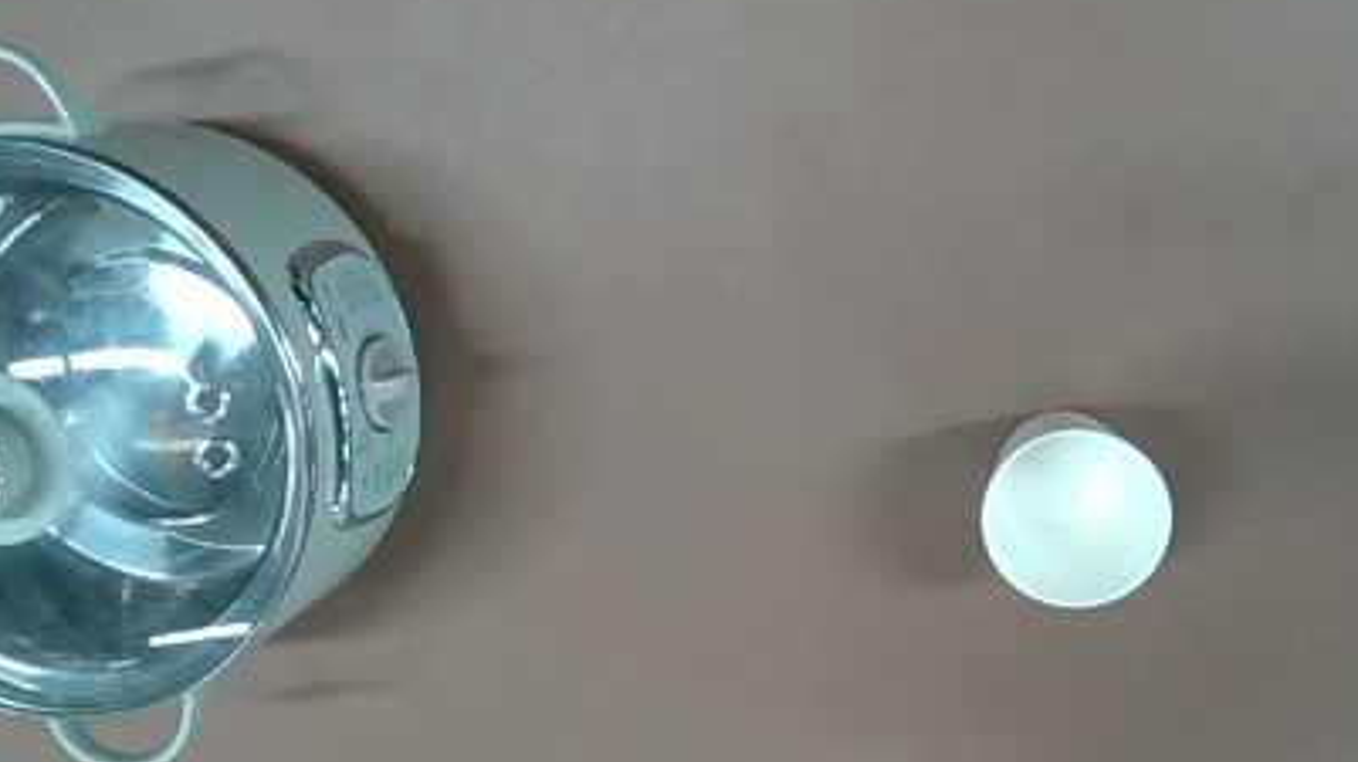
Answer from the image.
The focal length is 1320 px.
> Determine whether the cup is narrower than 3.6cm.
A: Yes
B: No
B
